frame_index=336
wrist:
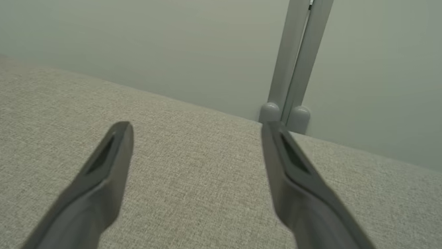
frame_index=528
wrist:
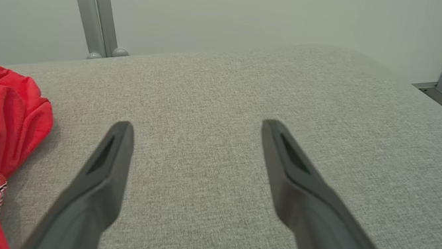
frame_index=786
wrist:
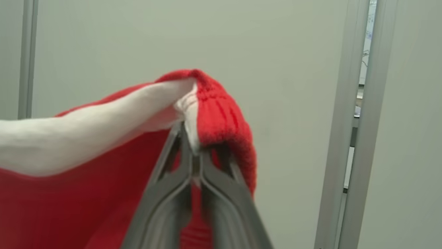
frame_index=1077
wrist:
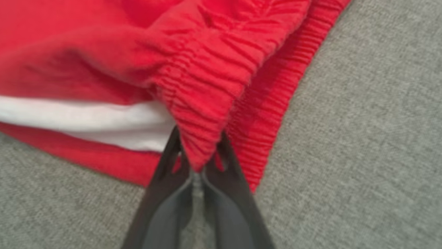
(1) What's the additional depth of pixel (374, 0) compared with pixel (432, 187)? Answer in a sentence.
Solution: Seen from the camera, pixel (374, 0) lies further off than pixel (432, 187) by about 31 millimetres.
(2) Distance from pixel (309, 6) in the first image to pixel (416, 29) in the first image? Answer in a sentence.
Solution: Measured point to point, pixel (416, 29) in the first image and pixel (309, 6) in the first image are 156 millimetres apart.
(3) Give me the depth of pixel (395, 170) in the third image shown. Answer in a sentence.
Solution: From the lens, pixel (395, 170) in the third image shown is about 528 millimetres away.
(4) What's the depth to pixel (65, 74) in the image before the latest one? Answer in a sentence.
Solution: Seen from the camera, pixel (65, 74) in the image before the latest one lies at a depth of 795 millimetres.
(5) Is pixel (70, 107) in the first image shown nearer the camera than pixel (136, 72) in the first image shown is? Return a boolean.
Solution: True
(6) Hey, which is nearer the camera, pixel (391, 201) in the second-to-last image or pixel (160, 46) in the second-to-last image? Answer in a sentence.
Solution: Comparing pixel (391, 201) in the second-to-last image and pixel (160, 46) in the second-to-last image, the smaller distance from the camera belongs to pixel (391, 201) in the second-to-last image.
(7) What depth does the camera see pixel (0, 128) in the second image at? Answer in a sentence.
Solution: Measured from the camera, pixel (0, 128) in the second image is 211 millimetres away.
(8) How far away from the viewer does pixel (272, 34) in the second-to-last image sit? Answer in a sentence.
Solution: Pixel (272, 34) in the second-to-last image lies at roughly 579 millimetres from the camera.
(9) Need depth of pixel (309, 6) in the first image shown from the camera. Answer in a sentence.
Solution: Pixel (309, 6) in the first image shown has a depth from the camera of 527 millimetres.
